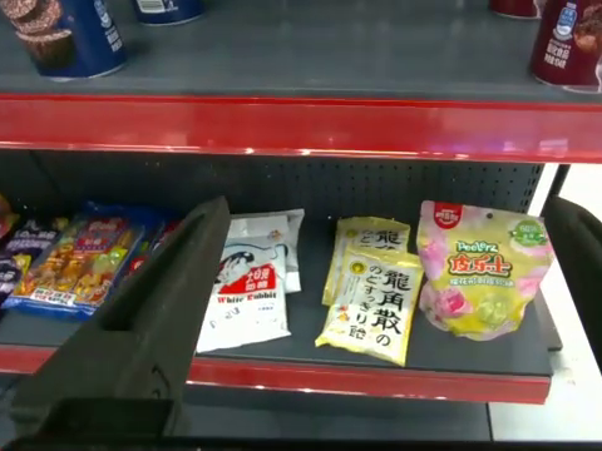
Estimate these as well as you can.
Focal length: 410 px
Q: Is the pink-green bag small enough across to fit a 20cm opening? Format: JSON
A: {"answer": true}
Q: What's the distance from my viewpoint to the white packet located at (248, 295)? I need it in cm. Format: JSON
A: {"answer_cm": 64.2}
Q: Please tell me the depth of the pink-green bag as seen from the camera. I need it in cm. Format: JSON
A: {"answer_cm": 56.1}
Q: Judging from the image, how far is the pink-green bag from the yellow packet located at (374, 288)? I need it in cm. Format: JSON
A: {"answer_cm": 17.8}
